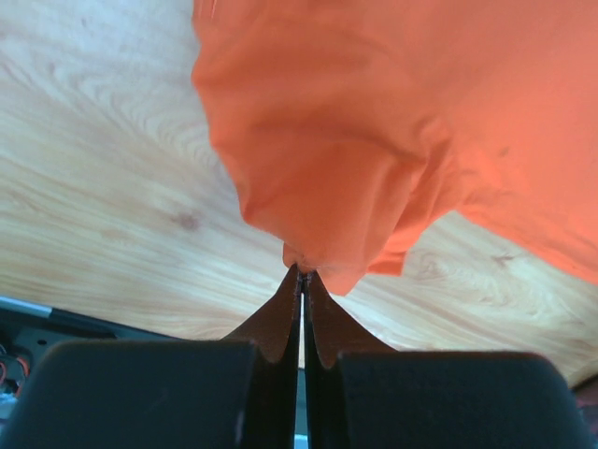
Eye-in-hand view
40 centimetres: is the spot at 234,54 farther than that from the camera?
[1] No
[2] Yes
1
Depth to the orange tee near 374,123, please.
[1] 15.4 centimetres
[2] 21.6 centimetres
2
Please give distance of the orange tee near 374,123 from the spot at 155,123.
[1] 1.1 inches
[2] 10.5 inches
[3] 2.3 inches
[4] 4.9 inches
4
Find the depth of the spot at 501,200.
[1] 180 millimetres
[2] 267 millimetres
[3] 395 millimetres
2
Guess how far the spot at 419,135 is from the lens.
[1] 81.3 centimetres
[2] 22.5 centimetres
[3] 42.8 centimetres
2
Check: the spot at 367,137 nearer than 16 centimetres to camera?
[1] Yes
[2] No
2
